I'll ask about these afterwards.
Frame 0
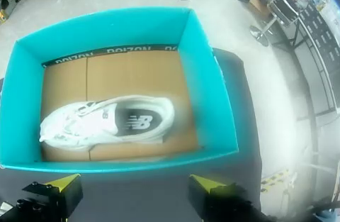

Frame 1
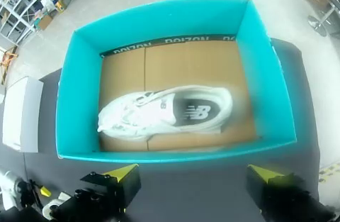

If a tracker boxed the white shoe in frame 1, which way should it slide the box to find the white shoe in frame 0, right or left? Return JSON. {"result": "left"}
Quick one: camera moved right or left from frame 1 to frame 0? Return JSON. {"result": "right"}
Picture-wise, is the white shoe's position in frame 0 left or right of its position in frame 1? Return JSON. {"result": "left"}
